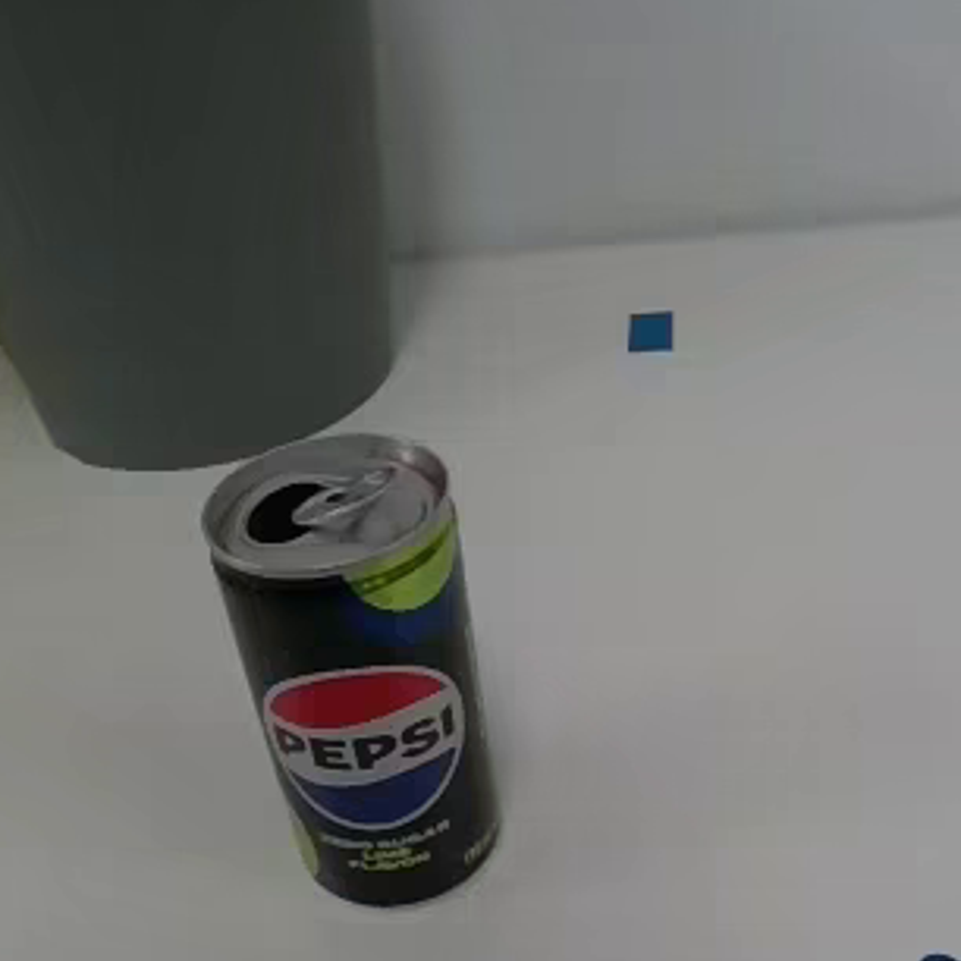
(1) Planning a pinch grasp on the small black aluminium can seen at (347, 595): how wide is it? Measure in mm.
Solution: About 47 millimeters
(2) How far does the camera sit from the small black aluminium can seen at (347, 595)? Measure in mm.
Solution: About 239 millimeters
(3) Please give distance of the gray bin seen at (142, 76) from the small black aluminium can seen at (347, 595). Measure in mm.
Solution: About 238 millimeters
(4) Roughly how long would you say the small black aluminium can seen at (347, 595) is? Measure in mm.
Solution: About 111 millimeters
